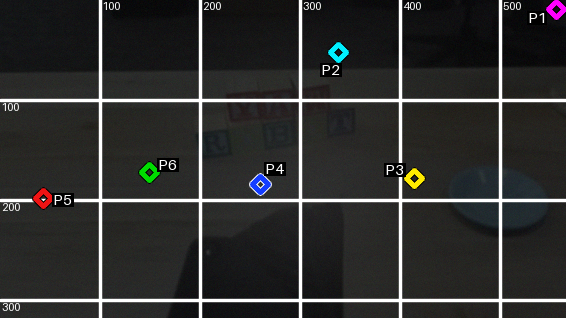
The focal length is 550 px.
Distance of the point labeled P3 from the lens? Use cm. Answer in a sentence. The camera sees the point labeled P3 at a depth of 47.8 cm.
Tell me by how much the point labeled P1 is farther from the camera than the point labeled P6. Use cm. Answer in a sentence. The camera's distance to the point labeled P1 is greater than its distance to the point labeled P6 by 233.2 cm.
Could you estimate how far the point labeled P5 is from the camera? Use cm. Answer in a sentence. Judging by eye, the point labeled P5 is 49.4 cm from the camera.
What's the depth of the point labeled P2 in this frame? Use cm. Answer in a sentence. The depth of the point labeled P2 is 277.7 cm.
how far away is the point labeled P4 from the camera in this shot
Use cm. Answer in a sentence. Judging by eye, the point labeled P4 is 48.8 cm from the camera.
